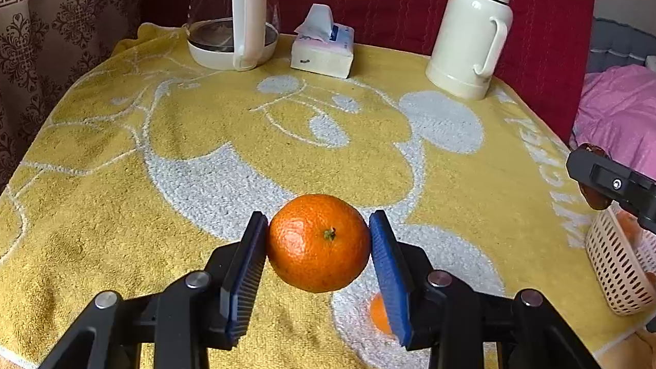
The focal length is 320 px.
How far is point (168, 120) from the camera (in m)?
0.328
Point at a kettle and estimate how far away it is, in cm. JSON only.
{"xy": [225, 14], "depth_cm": 42.5}
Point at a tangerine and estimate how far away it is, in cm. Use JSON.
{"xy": [320, 236], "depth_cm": 10.4}
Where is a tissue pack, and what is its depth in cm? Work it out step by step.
Position in the image: (322, 46)
Opposite edges: (297, 33), (352, 46)
Apparent size = sqrt((352 - 297)^2 + (46 - 33)^2) = 57 px
Physical size ≈ 8.9 cm
Distance = focal length * physical size / apparent size = 320 * 8.9 / 57 = 50.0 cm
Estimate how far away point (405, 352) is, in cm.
17.1
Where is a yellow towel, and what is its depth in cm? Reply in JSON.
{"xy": [151, 164], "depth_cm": 27.7}
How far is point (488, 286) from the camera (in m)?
0.222
